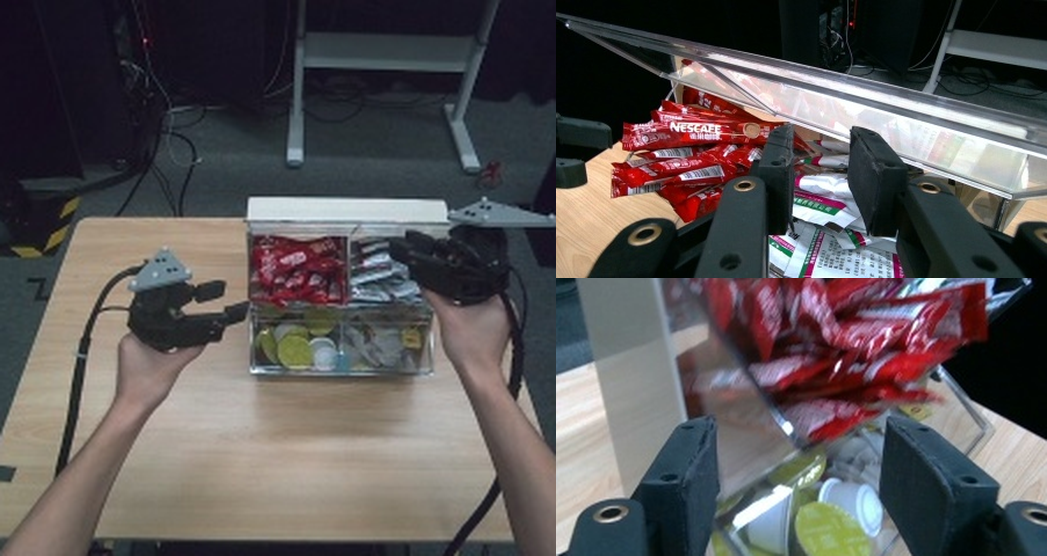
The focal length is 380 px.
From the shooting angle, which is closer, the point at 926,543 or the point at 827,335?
the point at 926,543

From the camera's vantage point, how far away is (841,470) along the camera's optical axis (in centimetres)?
30.3

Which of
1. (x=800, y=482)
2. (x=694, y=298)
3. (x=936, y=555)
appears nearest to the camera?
(x=936, y=555)

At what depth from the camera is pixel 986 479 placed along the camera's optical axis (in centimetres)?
7.5

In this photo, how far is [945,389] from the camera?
0.367 m

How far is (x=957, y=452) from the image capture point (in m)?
0.085

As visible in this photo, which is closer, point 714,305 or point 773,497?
point 714,305

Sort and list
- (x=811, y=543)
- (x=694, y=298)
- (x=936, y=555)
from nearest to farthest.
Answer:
1. (x=936, y=555)
2. (x=694, y=298)
3. (x=811, y=543)

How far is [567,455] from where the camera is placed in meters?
0.340

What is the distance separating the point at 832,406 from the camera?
0.444 feet

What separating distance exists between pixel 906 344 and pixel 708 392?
81 mm

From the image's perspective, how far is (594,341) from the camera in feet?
0.613

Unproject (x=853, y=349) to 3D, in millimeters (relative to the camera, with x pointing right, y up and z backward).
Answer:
(18, 24, -141)

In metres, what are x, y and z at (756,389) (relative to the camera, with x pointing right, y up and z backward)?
(-0.015, 0.009, -0.125)

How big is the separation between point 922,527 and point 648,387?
130 millimetres

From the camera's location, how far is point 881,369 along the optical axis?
0.451 ft

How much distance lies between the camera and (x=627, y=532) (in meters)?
0.058

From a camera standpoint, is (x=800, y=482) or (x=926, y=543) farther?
(x=800, y=482)

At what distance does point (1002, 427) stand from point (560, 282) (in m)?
2.104

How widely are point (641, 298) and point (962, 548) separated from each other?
0.130m

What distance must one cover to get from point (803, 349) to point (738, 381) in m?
0.026

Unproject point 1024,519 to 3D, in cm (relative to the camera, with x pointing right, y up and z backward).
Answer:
(3.6, -1.7, -6.6)

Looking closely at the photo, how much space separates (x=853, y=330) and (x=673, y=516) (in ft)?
0.372
